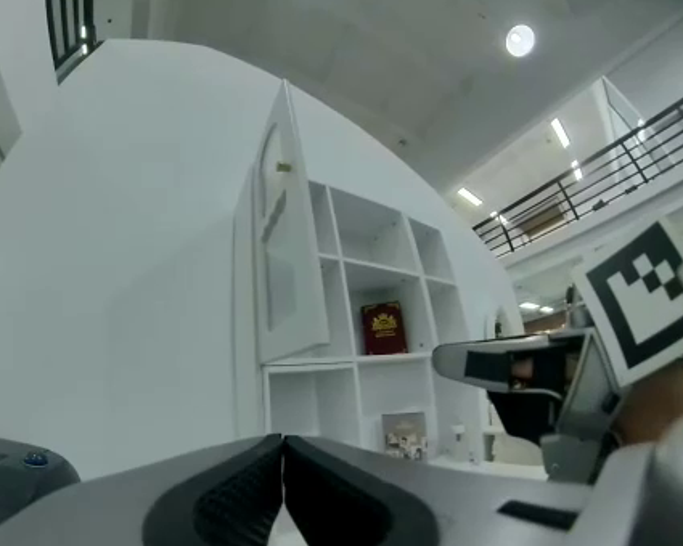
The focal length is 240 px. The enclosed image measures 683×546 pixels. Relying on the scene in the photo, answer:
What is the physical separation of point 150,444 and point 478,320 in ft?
6.735

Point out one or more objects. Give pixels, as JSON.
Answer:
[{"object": "door", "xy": [286, 233]}]

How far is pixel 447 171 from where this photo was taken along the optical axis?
17.294ft

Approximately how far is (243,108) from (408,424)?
1.879 metres

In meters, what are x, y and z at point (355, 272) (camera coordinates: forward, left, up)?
(0.904, -0.053, 0.004)

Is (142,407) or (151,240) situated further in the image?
(151,240)

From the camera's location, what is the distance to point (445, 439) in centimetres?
105.3

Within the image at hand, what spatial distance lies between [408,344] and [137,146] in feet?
4.866

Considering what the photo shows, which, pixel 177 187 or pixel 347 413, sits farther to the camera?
pixel 177 187

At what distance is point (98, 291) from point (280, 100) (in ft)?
2.561

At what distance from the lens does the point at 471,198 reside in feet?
19.395

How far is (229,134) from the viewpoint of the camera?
1.138 m

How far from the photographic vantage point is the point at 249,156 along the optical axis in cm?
114.2

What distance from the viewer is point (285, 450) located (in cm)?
8.5

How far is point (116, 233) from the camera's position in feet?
2.078

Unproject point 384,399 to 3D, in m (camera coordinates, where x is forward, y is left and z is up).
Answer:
(0.982, -0.208, -0.537)

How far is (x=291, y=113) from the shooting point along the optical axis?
0.477 meters

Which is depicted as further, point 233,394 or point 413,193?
point 413,193
